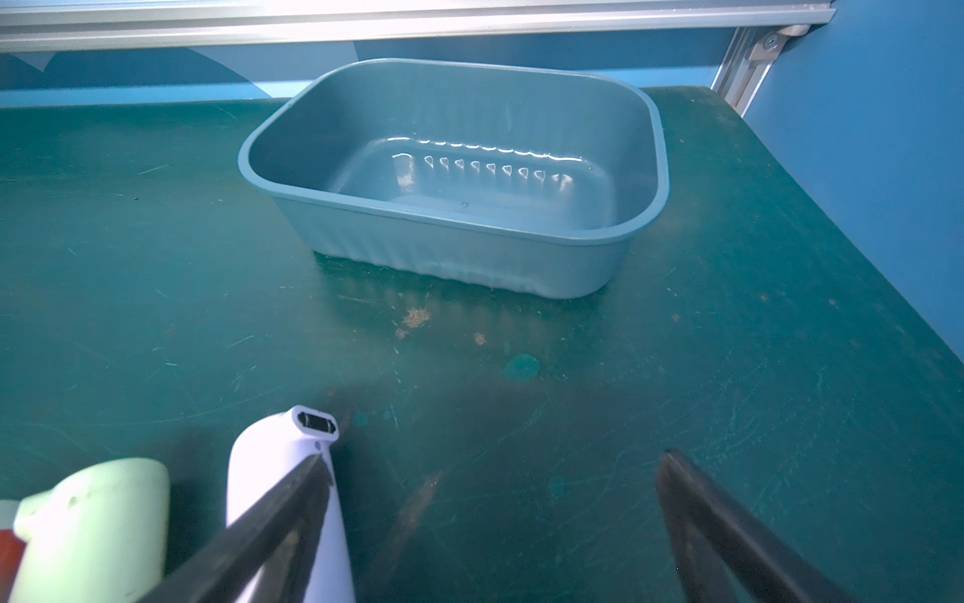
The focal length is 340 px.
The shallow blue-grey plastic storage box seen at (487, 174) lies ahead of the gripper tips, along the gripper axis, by 24.4 cm.
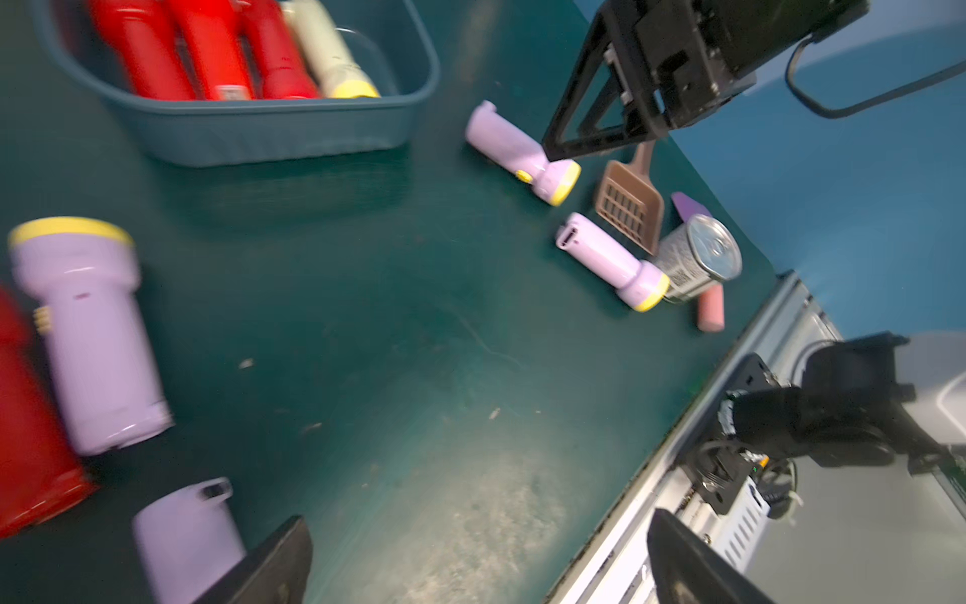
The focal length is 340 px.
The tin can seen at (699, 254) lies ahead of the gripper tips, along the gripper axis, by 26.5 cm.
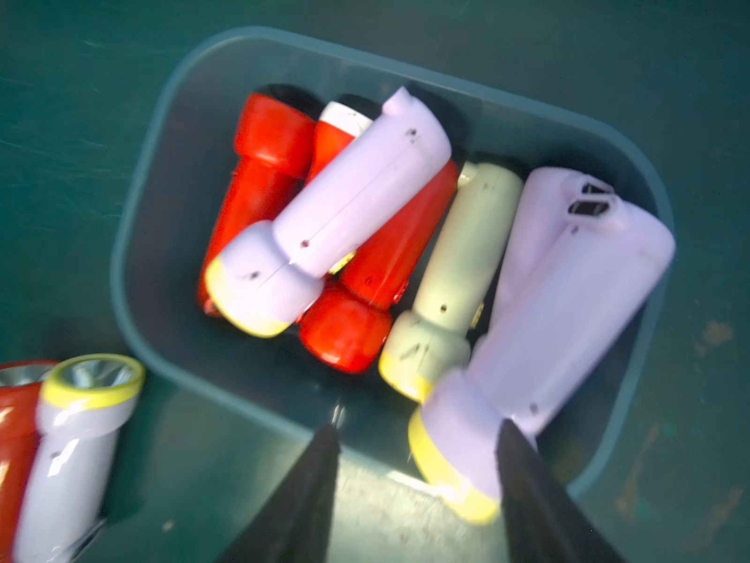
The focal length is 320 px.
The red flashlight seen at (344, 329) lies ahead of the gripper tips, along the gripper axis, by 7.3 cm.
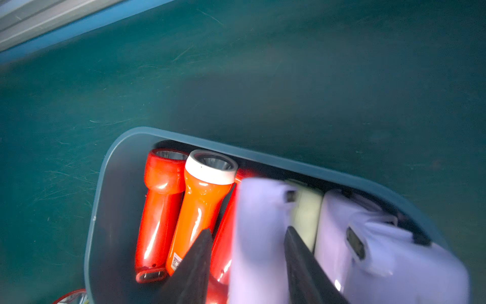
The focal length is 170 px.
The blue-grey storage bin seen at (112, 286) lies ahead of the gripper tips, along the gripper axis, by 2.3 cm.
